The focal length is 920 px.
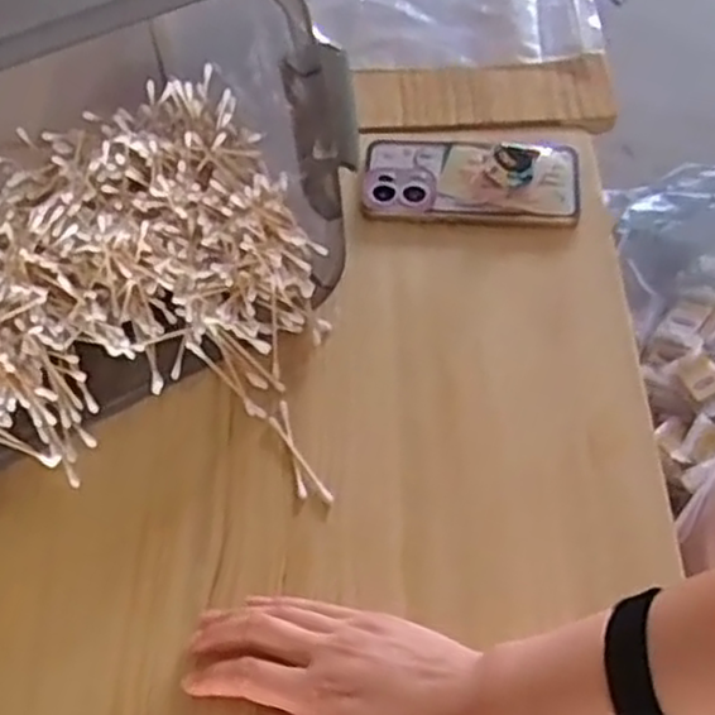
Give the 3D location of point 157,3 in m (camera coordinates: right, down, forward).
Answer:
(-0.095, -0.168, 0.445)

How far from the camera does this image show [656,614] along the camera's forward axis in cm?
40.7

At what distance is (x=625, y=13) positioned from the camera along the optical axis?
1.671m

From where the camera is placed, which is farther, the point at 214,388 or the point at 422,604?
the point at 214,388

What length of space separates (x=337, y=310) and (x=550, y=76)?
0.277m

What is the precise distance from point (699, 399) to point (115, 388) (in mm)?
650

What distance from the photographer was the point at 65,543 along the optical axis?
55.2 cm

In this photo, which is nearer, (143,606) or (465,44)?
(143,606)

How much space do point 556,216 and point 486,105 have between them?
134 mm

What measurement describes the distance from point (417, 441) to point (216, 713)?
7.94 inches

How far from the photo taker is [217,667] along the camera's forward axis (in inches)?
18.88

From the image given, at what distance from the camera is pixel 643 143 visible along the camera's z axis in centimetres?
151.0

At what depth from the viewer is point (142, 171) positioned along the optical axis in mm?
635

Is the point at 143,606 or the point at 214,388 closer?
the point at 143,606

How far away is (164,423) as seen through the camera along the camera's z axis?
0.595 metres

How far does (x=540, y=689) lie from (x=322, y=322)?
0.298 meters

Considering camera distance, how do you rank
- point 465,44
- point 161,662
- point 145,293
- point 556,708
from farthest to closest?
point 465,44
point 145,293
point 161,662
point 556,708

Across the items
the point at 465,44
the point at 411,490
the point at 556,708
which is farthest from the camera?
the point at 465,44

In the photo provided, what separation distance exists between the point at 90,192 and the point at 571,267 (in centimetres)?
34.0

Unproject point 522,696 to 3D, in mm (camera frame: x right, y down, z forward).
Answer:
(78, 159, 429)

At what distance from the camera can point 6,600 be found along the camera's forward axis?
0.538 metres

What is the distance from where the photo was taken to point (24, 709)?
0.504m

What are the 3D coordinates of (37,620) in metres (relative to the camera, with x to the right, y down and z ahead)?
(-0.183, 0.151, 0.530)
